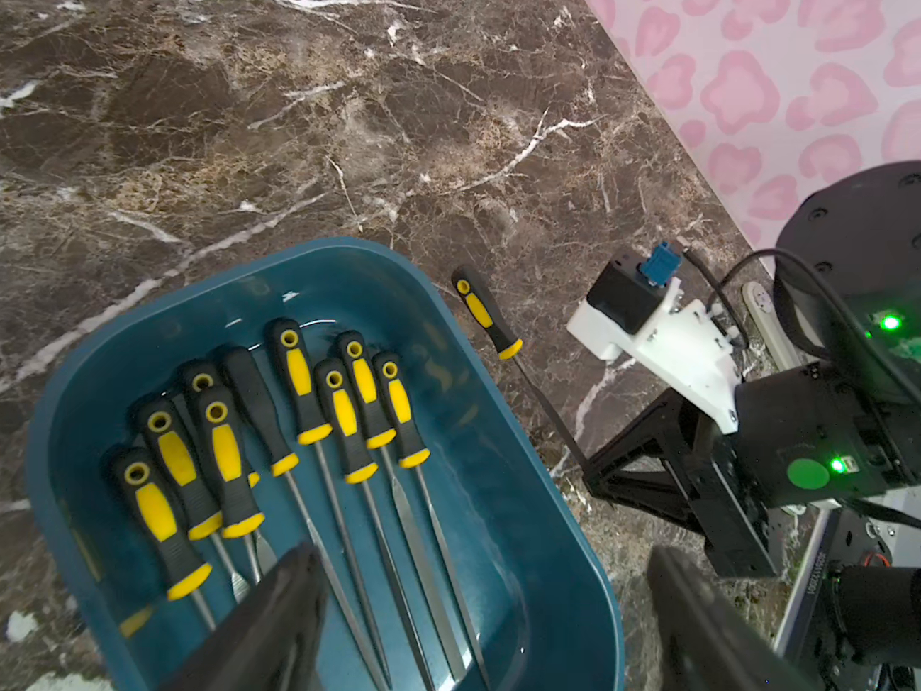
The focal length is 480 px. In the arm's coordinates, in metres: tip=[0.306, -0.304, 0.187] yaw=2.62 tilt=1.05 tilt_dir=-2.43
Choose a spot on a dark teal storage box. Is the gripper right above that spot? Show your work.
Dark teal storage box: at (539, 594)
Spot straight below the gripper: (304, 572)
Offset right in the picture ≈ 0.120 m
Offset up in the picture ≈ -0.010 m
Picture right, in the arm's axes = (cos(yaw), sin(yaw)) = (cos(2.62), sin(2.62)) = (-0.867, 0.498)
Picture up, in the arm's axes = (-sin(yaw), cos(yaw)) = (-0.498, -0.867)
Move = offset right × picture right + offset up × picture up = 0.120 × (-0.867, 0.498) + (-0.010) × (-0.498, -0.867) = (-0.099, 0.068) m
Target = tip + move = (0.306, -0.304) + (-0.099, 0.068) = (0.207, -0.236) m
Length of the move = √((-0.099)² + 0.068²) = 0.120 m
Lined up (within 0.02 m)? 0.120 ≥ 0.02, so no
